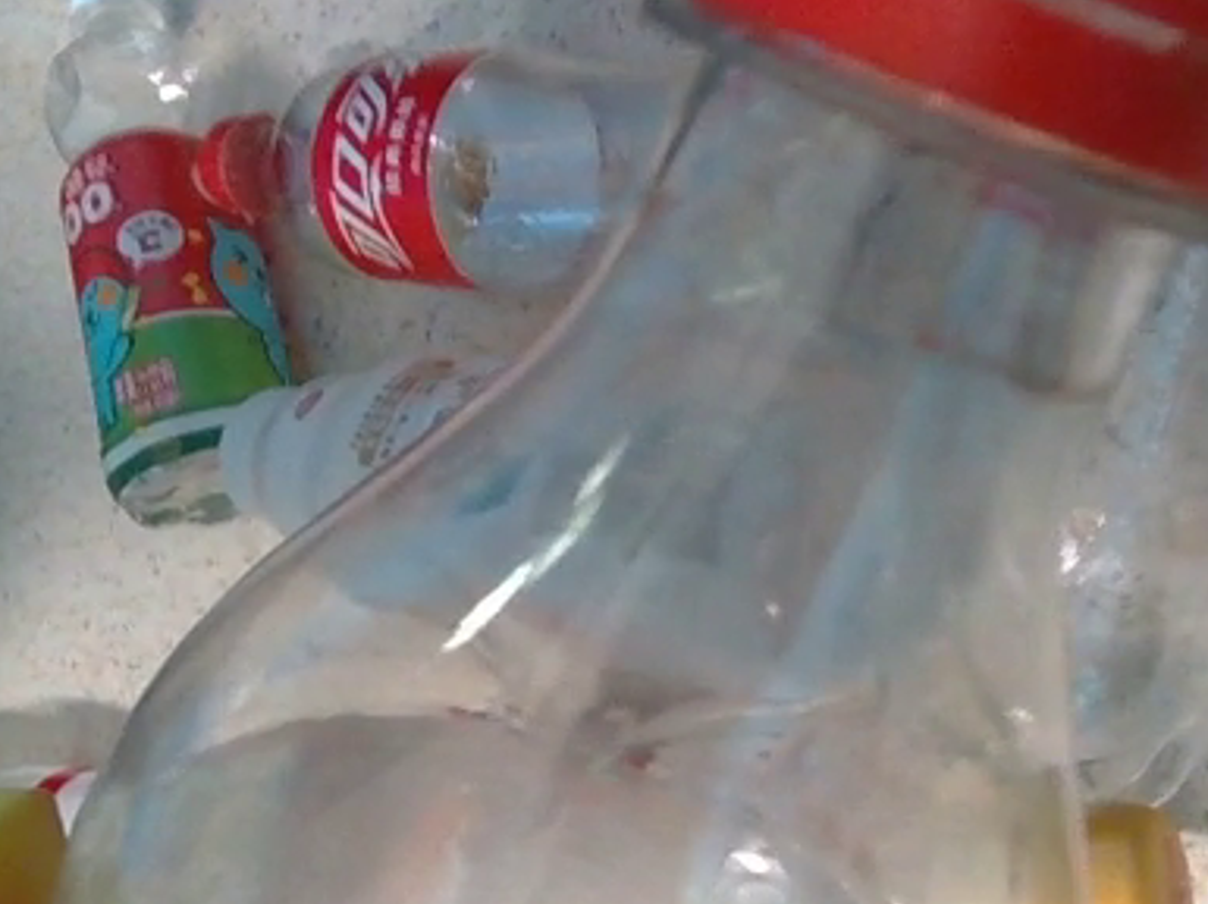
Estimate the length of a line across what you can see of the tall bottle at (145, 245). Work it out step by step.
Real size ≈ 5.5 cm
Edges: (70, 258), (246, 228)
Size in pixels = sqrt((246 - 70)^2 + (258 - 228)^2) = 179 px
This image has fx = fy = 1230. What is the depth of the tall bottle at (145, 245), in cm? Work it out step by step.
Depth = focal length * real size / size in pixels = 1230 * 5.5 / 179 = 37.8 cm
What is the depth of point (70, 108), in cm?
41.3
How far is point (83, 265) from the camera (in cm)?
38.8
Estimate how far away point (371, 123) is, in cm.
30.4
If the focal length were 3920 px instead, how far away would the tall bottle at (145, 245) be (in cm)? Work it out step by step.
Depth = focal length * real size / size in pixels = 3920 * 5.5 / 179 = 120.4 cm
